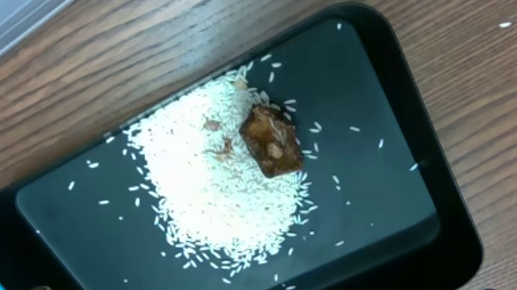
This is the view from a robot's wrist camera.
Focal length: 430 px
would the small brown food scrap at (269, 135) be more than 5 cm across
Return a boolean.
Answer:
False
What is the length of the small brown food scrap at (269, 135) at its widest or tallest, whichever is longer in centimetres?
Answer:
4.3 cm.
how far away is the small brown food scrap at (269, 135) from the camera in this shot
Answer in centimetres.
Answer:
25.0 cm.
